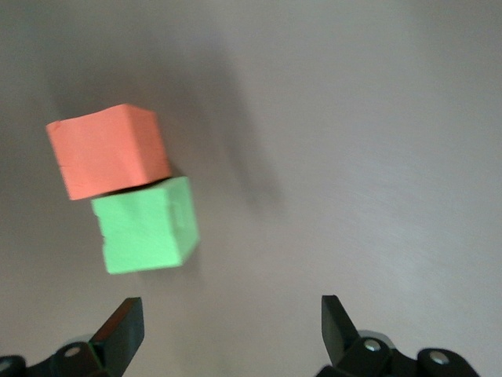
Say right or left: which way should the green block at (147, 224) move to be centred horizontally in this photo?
Right
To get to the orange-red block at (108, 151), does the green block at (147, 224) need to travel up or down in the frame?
Up
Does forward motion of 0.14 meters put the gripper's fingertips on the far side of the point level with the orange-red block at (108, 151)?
Yep
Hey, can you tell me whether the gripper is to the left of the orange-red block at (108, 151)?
Nope
